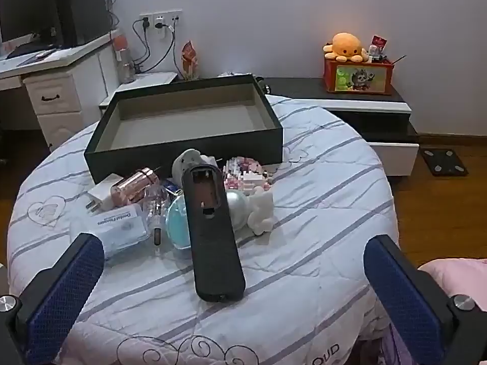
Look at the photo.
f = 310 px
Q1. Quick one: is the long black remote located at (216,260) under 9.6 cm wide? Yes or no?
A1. Yes

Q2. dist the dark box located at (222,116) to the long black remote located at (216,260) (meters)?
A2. 0.347 m

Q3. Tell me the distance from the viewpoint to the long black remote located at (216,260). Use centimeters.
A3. 27.4 cm

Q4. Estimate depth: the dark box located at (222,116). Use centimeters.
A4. 58.0 cm

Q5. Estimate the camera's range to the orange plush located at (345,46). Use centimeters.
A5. 130.4 cm

